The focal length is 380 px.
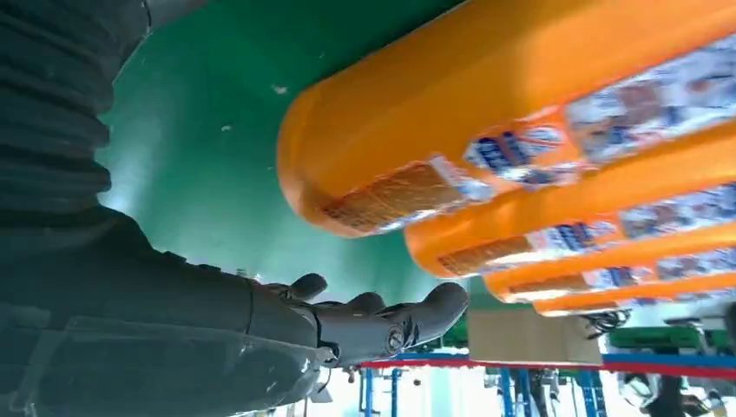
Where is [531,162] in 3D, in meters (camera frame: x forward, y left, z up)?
(0.135, -0.059, 0.017)

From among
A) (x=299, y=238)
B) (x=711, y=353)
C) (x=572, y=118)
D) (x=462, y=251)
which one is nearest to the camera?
(x=572, y=118)

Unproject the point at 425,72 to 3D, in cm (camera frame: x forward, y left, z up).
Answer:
(13.2, -2.0, 4.9)

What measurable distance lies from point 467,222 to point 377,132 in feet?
0.33

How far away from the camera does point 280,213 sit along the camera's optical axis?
348mm

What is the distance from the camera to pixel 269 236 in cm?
41.3

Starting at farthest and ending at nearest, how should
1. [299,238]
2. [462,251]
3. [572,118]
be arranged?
1. [299,238]
2. [462,251]
3. [572,118]

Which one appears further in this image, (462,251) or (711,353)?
(711,353)

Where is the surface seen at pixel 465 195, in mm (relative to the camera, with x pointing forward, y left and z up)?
(157, -40, 6)

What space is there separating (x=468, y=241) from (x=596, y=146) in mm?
111

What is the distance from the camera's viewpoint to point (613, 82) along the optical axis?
10.8 centimetres

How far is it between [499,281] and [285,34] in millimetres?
254

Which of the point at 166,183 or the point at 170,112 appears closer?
the point at 170,112

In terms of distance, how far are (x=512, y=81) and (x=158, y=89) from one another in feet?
0.57

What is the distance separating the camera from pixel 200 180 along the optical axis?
289 millimetres

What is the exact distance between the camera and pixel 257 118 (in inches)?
8.56

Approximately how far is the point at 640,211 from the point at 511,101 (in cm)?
11.8

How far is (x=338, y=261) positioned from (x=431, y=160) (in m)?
0.37

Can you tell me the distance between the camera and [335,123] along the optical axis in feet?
0.52

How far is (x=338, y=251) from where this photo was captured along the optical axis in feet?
1.50

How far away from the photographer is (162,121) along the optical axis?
8.66 inches

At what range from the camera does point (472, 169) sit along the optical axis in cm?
14.1

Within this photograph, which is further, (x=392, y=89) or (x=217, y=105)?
(x=217, y=105)
